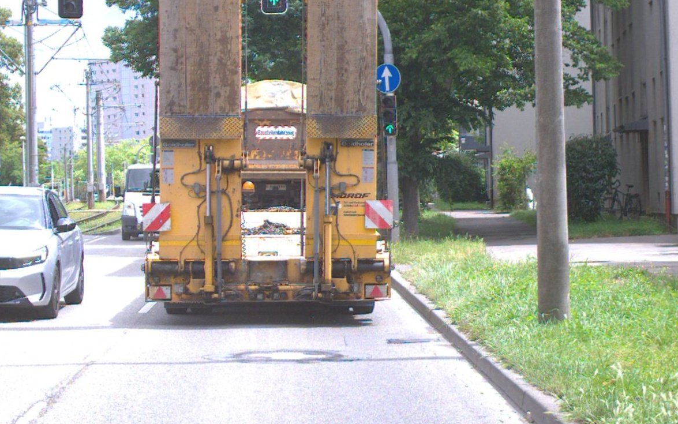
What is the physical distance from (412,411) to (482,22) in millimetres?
27372

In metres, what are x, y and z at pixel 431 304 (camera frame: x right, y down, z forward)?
(1.10, 1.09, 23.53)

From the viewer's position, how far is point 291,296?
65.1 ft

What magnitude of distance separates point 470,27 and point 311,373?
25131mm

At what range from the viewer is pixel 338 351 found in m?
17.4

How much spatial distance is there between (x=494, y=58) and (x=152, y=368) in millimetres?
24640

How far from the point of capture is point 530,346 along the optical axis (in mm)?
15104

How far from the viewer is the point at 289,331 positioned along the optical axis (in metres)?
19.6

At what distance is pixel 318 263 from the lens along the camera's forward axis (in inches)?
781

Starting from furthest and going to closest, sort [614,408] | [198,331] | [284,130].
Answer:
[284,130] → [198,331] → [614,408]

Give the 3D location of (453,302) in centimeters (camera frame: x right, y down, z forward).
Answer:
(126, 98, 2172)

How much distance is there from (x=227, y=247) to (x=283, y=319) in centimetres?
184

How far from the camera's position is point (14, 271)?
69.2 ft

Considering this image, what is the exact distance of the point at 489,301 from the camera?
19786 mm

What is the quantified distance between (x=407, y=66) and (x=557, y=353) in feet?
85.0

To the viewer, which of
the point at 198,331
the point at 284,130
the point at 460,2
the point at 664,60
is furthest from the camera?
the point at 664,60

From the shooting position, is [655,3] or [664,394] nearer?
[664,394]

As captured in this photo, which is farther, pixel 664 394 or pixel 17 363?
pixel 17 363

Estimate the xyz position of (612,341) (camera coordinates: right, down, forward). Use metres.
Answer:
(2.11, 0.99, 15.29)

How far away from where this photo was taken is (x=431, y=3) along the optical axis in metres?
40.9

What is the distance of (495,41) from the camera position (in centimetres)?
3993

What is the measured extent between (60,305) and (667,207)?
100 ft

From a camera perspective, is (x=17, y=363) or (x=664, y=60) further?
(x=664, y=60)
